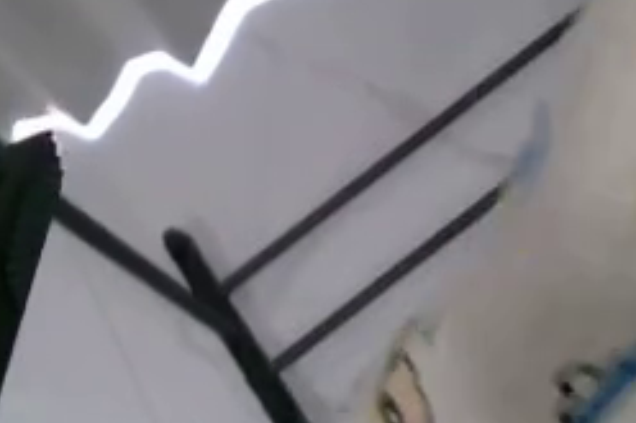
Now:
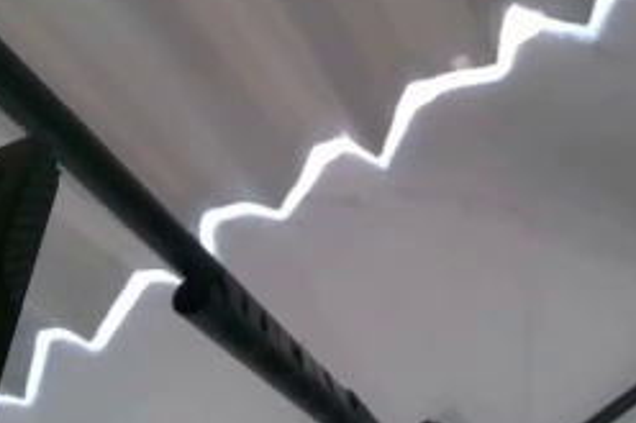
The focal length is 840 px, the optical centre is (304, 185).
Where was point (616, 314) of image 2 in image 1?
[340, 126]
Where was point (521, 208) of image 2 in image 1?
[265, 37]
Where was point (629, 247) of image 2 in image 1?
[356, 67]
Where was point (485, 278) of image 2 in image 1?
[229, 101]
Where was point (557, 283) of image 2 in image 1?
[292, 102]
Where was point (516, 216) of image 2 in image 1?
[260, 44]
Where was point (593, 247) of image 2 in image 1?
[325, 69]
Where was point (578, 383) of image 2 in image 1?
[303, 187]
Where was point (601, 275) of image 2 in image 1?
[330, 93]
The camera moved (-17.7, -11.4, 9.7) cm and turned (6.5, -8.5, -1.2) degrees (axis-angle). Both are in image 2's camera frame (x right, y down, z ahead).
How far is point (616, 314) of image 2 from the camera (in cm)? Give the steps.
Match in image 1: (340, 126)
Lens distortion: small
Corrected for the turn = (340, 126) rotated by (-6.5, 8.5, 1.2) degrees = (467, 223)
Shift in x = 467 - 616 = -149 px
Pixels from centre = 467 - 304 = 163 px
Depth = (focal length * move right - pixels from centre * move ahead) / shift = (840 * (-17.7) - 163 * 9.7) / (-149) = (-14868 - 1581.1) / (-149) = -16449.1 / (-149) = 110.4 cm
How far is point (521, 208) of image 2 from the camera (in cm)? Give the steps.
Match in image 1: (265, 37)
Lens distortion: small
Corrected for the turn = (265, 37) rotated by (-6.5, 8.5, 1.2) degrees = (392, 134)
Shift in x = 392 - 521 = -129 px
Pixels from centre = 392 - 304 = 88 px
Depth = (focal length * move right - pixels from centre * move ahead) / shift = (840 * (-17.7) - 88 * 9.7) / (-129) = (-14868 - 853.6) / (-129) = -15721.6 / (-129) = 121.9 cm
